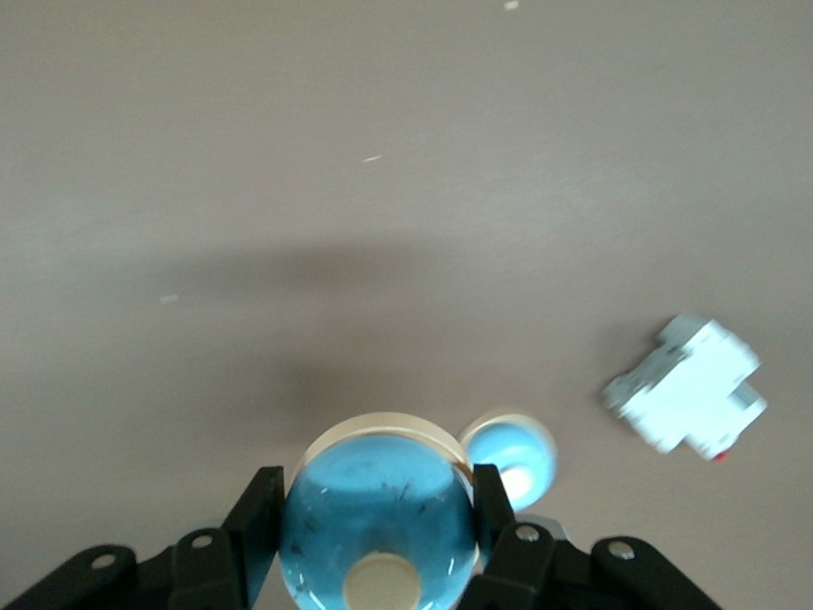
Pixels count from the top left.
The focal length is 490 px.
Question: If someone named the wrong side of the white block located at 685,385 for the blue bell from the camera's view, which side would a correction say: left or right?
Answer: Left.

Question: A tight bounding box around the blue bell must grow to also include the white block located at 685,385. Which side edge has to be pushed outward, the left or right one?
Answer: Right.

